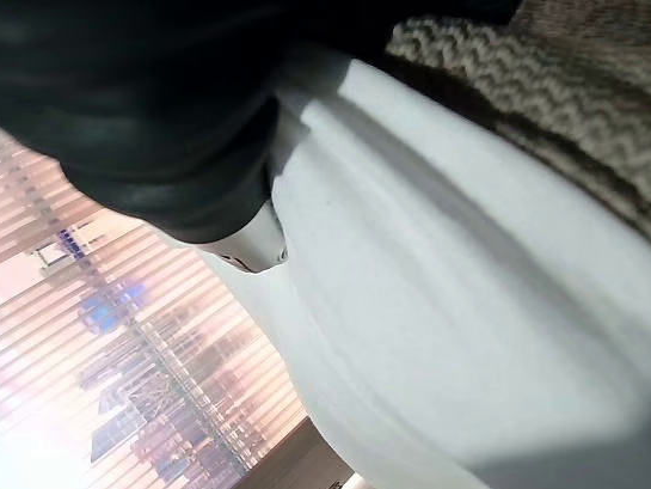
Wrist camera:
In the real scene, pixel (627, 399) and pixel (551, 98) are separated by 5 centimeters, point to point.
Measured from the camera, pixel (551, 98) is 7 centimeters away.
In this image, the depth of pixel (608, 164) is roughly 6 centimeters.
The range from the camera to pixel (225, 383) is 110 centimeters.
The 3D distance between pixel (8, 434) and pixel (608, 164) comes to 125 centimeters.
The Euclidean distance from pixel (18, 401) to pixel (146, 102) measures 117 centimeters.
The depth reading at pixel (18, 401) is 90 centimeters.
